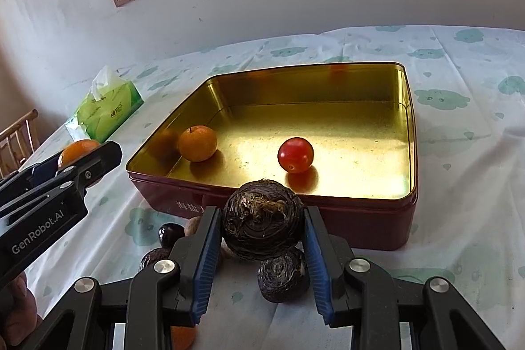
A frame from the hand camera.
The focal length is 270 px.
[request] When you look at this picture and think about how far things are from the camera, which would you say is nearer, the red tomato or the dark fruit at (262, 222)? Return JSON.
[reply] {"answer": "dark fruit"}
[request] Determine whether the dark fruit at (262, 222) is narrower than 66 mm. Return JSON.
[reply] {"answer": true}
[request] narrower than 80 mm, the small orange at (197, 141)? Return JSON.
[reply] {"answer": true}
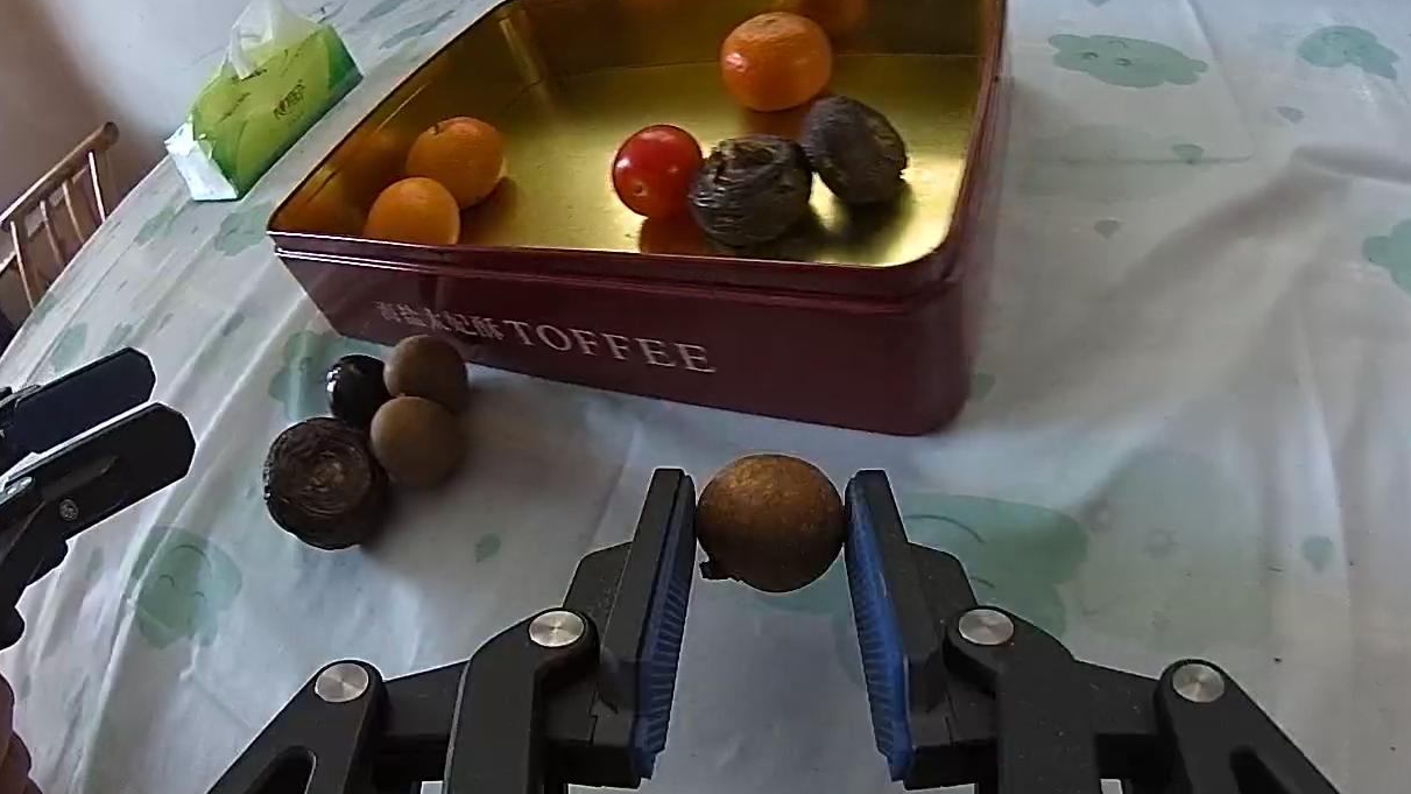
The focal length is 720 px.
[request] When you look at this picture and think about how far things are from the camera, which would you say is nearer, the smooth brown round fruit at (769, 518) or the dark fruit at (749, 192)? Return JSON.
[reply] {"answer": "smooth brown round fruit"}
